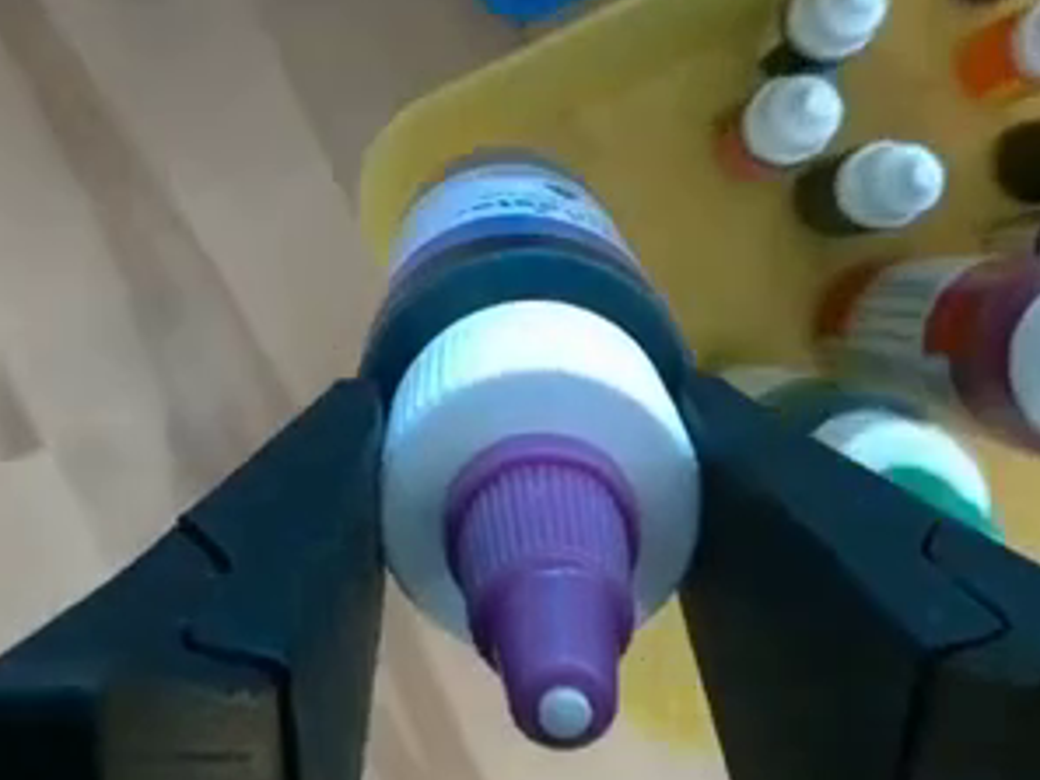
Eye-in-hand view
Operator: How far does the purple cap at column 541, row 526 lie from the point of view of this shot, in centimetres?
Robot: 8.0 centimetres.
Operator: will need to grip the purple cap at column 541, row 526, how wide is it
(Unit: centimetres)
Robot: 1.1 centimetres.
